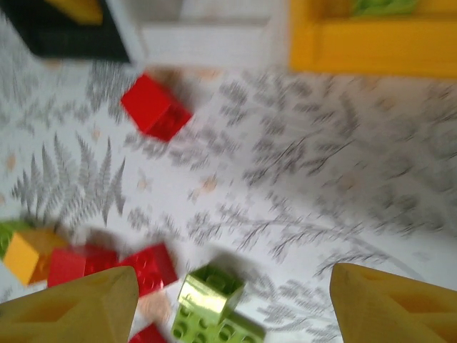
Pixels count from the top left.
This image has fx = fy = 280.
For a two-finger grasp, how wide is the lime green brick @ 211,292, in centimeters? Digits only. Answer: 3.9
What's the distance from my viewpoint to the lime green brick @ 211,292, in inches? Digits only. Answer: 6.8
